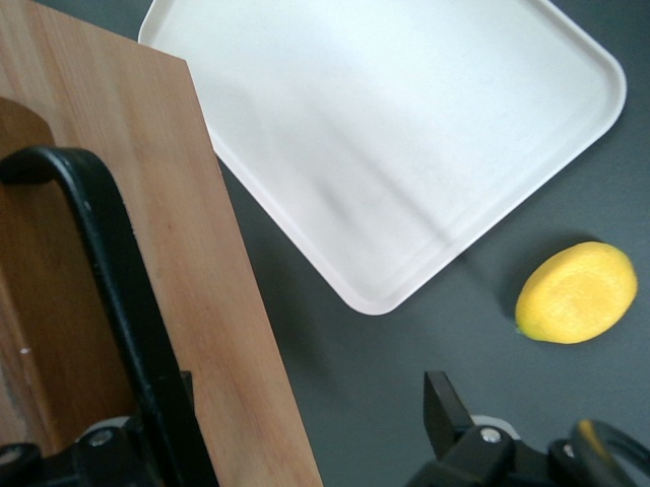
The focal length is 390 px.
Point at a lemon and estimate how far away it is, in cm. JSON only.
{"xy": [581, 291], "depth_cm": 26.2}
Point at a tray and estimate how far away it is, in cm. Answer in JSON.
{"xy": [387, 126], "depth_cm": 32.8}
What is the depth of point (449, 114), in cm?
30.8
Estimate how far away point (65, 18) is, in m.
0.158
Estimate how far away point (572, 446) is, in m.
0.088
